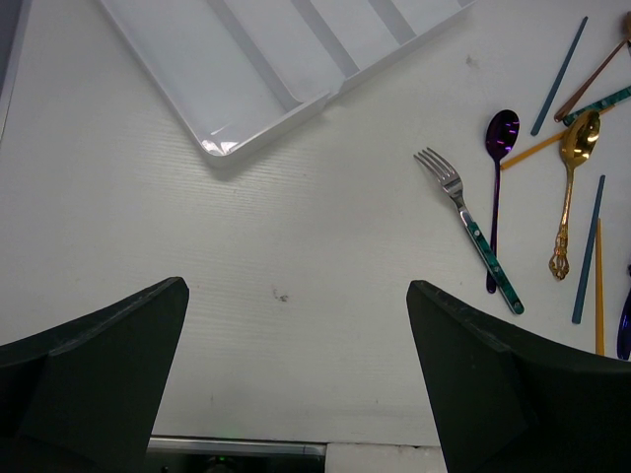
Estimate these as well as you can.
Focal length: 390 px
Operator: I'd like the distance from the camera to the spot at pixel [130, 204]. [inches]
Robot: About 14.7 inches.
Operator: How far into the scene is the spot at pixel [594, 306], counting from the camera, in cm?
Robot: About 44.4 centimetres.
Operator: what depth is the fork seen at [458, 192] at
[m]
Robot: About 0.415 metres.
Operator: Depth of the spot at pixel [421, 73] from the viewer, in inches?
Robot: About 17.3 inches.
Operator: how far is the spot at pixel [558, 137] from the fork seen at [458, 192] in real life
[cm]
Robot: About 16.2 centimetres.
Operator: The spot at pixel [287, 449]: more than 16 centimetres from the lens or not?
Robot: Yes.
